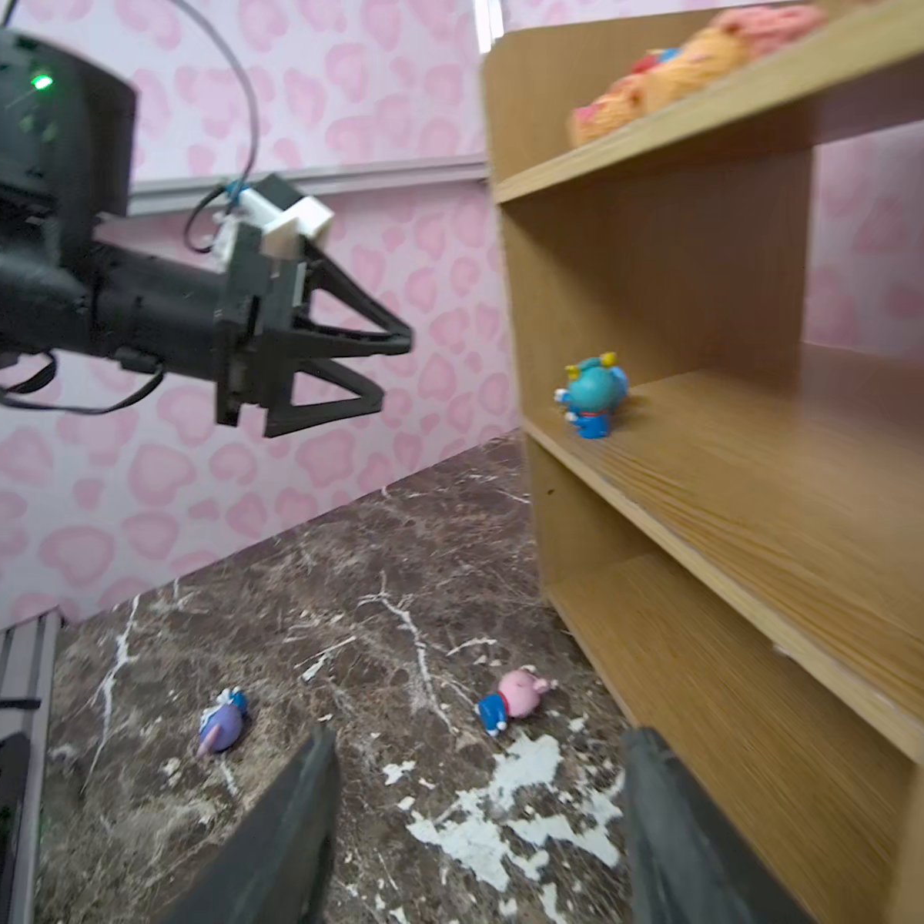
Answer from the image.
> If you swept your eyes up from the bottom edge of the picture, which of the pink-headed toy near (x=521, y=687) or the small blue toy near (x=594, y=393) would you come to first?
the pink-headed toy
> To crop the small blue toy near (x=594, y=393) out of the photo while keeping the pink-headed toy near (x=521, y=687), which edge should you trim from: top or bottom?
top
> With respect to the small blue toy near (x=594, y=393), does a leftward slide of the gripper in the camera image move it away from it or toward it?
away from it
